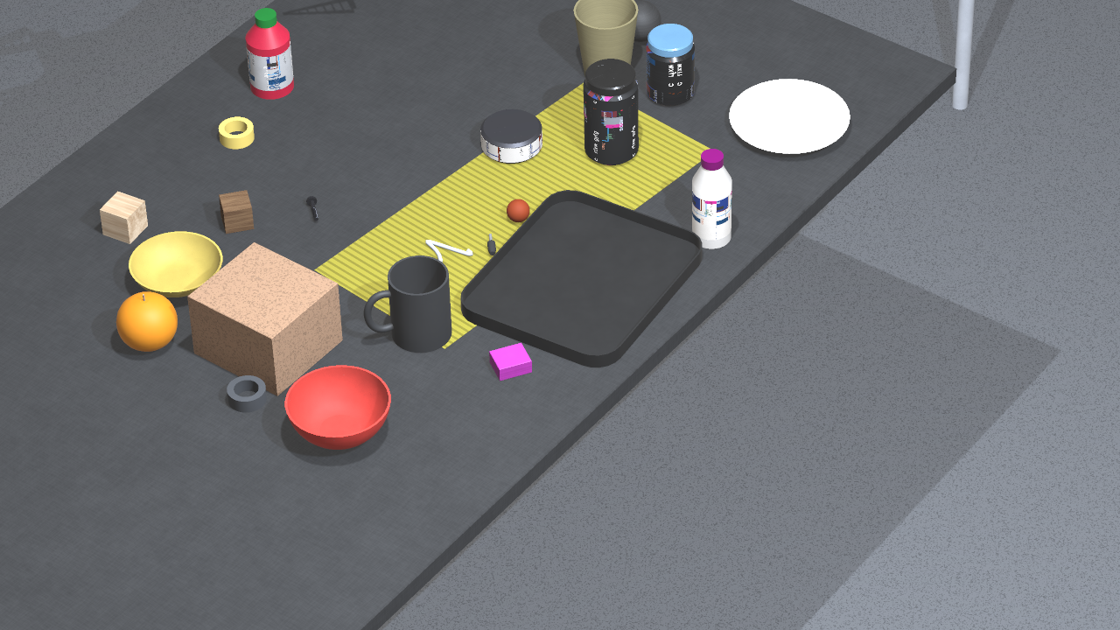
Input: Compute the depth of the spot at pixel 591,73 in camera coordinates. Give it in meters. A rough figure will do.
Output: Around 4.9 metres.
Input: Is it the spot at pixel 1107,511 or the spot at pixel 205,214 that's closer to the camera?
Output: The spot at pixel 205,214 is in front.
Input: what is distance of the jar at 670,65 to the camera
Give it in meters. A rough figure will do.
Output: It's 5.0 metres away.
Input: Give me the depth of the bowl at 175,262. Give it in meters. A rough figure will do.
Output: 4.8 metres from the camera.
